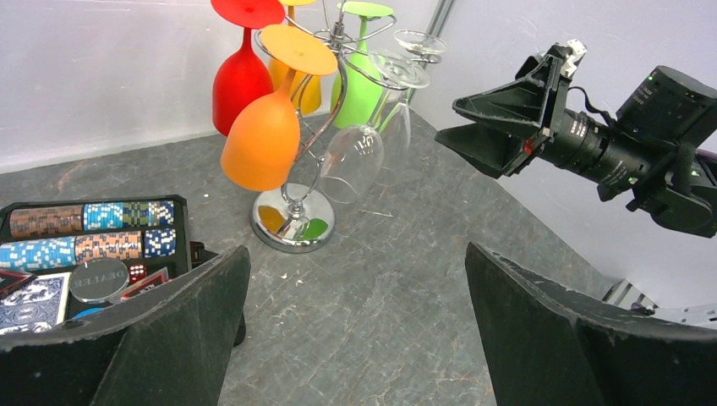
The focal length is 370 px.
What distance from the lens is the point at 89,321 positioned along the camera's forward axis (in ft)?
0.24

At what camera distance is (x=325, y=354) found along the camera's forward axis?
49.7 centimetres

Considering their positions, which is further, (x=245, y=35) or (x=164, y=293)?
(x=245, y=35)

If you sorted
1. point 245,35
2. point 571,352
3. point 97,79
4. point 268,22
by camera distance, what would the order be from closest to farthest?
point 571,352 < point 268,22 < point 245,35 < point 97,79

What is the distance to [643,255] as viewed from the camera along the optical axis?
757mm

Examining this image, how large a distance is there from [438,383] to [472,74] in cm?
73.4

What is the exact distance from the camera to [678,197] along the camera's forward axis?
0.34m

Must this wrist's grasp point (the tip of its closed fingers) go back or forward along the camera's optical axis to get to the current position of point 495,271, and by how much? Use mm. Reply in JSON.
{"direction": "back", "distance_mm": 35}

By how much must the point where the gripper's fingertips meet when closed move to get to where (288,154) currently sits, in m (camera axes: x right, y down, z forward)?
(-0.083, -0.075, 0.262)

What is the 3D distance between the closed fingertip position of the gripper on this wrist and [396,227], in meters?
0.56

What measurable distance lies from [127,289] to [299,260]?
9.44 inches

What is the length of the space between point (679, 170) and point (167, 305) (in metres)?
0.43

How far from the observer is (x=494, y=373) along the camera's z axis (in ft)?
0.38

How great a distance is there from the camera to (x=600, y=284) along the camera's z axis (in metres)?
0.77

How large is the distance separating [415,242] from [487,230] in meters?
0.19

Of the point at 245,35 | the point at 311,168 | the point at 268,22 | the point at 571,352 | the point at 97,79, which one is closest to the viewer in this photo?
the point at 571,352

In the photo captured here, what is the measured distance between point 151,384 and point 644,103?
411 millimetres

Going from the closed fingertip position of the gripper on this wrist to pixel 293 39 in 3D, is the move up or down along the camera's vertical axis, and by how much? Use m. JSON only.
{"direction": "up", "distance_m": 0.177}

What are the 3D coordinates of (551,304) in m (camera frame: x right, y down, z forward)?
(0.043, 0.023, 0.084)

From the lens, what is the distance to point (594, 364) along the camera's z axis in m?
0.07

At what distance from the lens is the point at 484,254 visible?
0.12 metres

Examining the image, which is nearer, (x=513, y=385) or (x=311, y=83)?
(x=513, y=385)

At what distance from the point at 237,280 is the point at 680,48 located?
0.82 metres

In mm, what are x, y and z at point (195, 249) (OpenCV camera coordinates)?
(-230, 61, 496)

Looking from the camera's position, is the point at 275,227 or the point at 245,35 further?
the point at 275,227

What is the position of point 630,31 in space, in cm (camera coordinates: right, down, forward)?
(48.9, -31.7, 66.4)

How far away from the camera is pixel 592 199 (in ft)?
2.61
